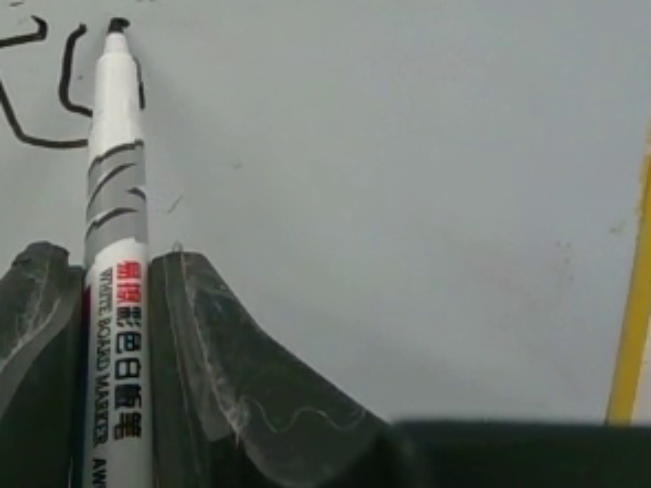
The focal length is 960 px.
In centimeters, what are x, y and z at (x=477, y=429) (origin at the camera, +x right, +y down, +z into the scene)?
(0.5, 0.6, 3.5)

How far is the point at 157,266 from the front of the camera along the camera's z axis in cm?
12.8

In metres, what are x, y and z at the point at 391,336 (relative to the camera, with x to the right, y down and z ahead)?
(0.014, 0.021, 0.231)

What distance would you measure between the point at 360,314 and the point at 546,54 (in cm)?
7.0

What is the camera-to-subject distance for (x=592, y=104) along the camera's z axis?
0.206m

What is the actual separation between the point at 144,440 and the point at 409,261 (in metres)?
0.116

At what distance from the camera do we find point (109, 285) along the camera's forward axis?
130 mm

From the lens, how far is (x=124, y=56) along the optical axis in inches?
7.12

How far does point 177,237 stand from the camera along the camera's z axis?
20.9 centimetres

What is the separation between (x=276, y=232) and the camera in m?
0.213

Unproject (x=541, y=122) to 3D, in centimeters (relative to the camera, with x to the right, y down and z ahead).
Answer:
(4.3, -2.5, 20.7)

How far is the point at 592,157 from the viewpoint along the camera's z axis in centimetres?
21.3

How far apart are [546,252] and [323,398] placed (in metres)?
0.145

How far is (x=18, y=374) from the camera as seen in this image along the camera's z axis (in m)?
0.086

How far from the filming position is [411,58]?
0.641 ft

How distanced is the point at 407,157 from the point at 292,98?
2.8 centimetres

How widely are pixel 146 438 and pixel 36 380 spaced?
2.9 cm
